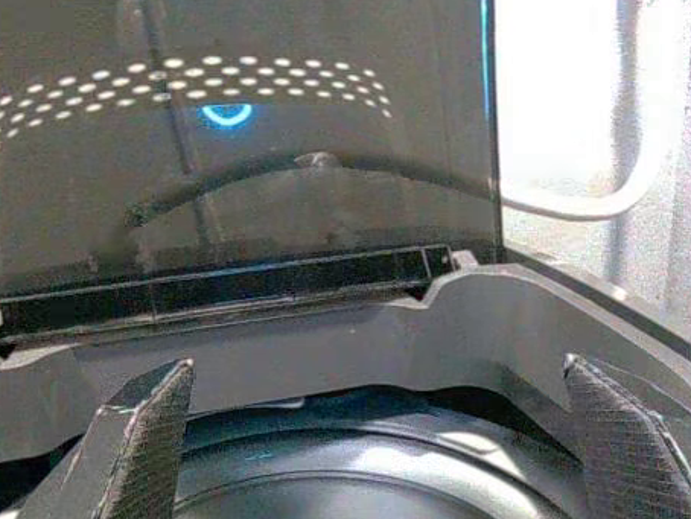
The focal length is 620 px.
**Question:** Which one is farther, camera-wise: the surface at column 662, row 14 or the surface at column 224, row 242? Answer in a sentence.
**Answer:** The surface at column 662, row 14 is the farther one.

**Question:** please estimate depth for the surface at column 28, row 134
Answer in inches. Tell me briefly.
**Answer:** Around 15 inches.

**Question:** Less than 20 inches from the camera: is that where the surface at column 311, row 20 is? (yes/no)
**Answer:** yes

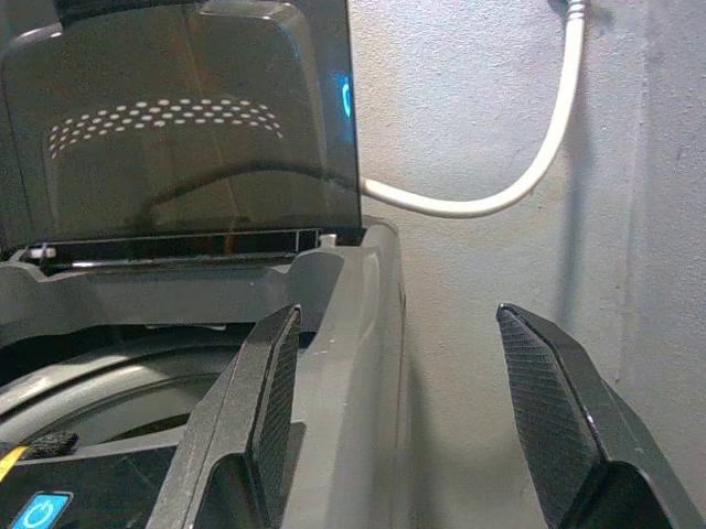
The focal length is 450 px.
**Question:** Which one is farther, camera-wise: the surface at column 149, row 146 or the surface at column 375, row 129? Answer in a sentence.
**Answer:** The surface at column 375, row 129 is the farther one.

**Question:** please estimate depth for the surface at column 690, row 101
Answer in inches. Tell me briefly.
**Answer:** Around 19 inches.

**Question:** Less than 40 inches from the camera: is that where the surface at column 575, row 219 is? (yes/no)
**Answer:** yes

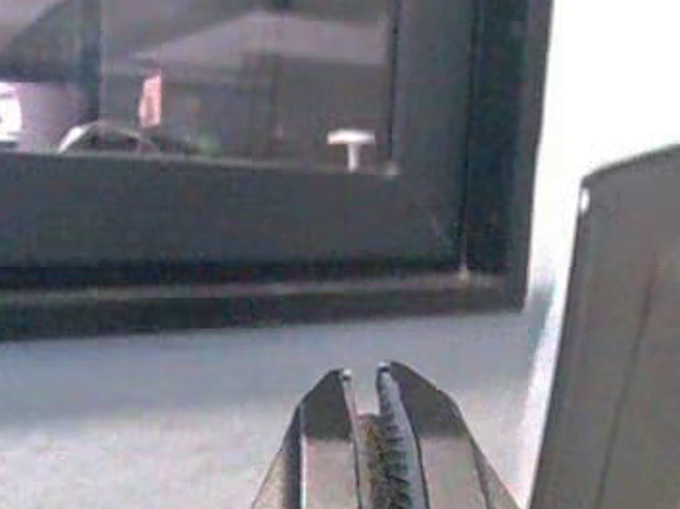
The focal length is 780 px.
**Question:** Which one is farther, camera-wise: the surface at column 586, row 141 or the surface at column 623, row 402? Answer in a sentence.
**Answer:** The surface at column 586, row 141 is the farther one.

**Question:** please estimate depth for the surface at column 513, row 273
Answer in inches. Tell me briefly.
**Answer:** Around 23 inches.

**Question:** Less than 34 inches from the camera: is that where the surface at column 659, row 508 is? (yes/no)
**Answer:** yes

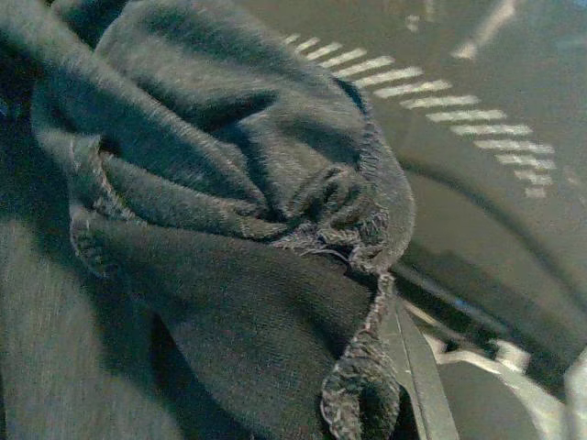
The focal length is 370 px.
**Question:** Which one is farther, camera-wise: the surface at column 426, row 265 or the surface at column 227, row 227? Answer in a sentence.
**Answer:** The surface at column 426, row 265 is the farther one.

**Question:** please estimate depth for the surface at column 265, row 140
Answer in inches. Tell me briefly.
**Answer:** Around 3 inches.

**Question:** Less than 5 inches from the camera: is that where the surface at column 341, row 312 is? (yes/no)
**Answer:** yes

